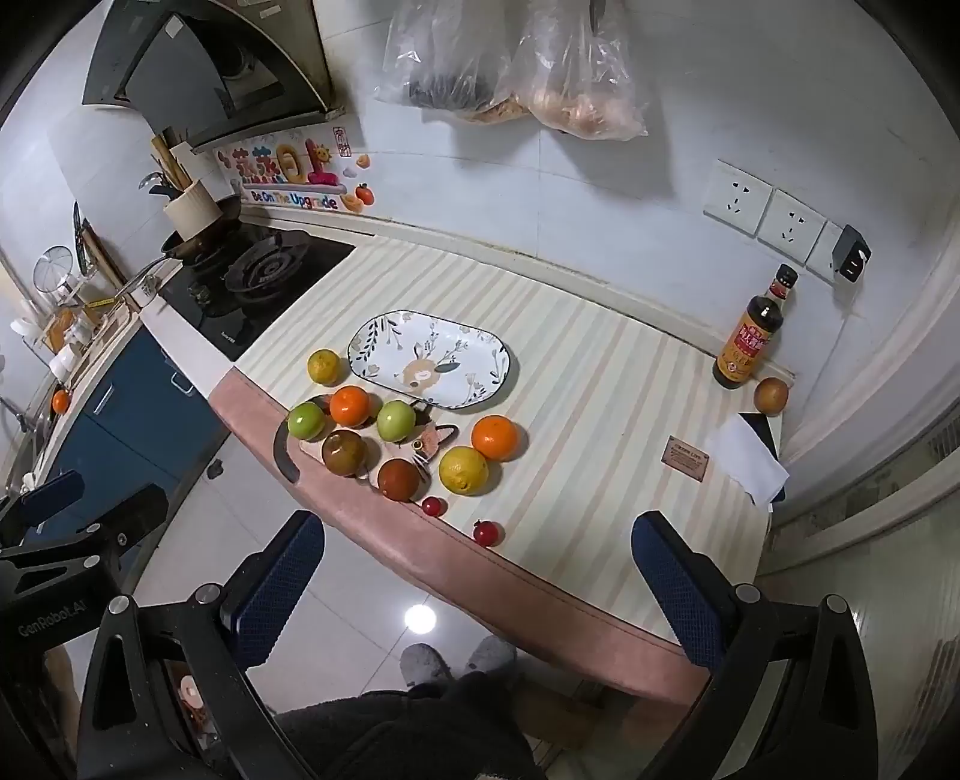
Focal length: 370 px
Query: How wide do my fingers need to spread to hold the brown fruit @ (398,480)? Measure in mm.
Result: 54
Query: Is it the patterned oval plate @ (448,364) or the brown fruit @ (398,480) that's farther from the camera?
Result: patterned oval plate
